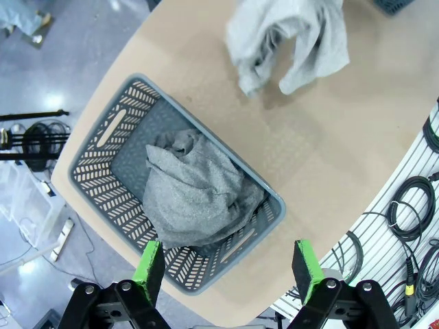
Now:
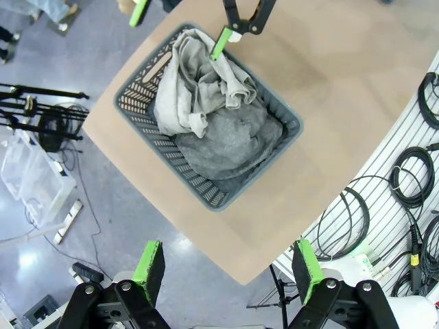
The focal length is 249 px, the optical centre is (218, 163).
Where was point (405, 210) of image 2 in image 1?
[401, 242]
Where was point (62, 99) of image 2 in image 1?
[42, 118]
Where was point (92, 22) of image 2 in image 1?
[66, 32]
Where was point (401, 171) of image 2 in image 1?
[399, 204]
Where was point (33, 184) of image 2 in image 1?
[23, 203]
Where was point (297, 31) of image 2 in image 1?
[281, 61]
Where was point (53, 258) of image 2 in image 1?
[51, 275]
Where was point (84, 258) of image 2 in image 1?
[82, 274]
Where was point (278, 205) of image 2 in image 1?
[261, 265]
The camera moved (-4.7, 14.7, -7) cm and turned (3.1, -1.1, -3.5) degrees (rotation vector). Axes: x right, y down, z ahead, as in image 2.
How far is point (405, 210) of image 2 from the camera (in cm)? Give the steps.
Same point in image 1: (401, 242)
Lens distortion: too large to triangulate
Depth: about 60.1 cm
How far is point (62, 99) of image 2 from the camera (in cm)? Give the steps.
Same point in image 1: (42, 118)
Lens distortion: too large to triangulate
Depth: about 160.8 cm
